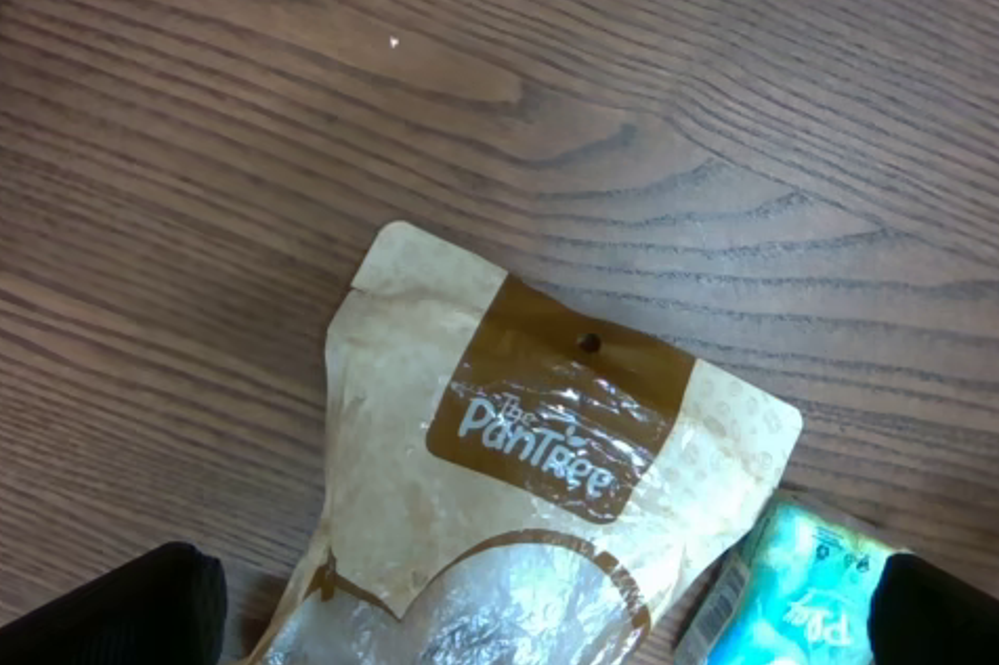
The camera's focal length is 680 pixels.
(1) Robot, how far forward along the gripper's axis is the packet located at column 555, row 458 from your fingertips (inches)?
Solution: 4.3
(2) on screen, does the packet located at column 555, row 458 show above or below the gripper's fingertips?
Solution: above
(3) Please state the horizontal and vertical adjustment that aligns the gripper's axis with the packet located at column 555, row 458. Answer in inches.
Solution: right 0.2; down 2.2
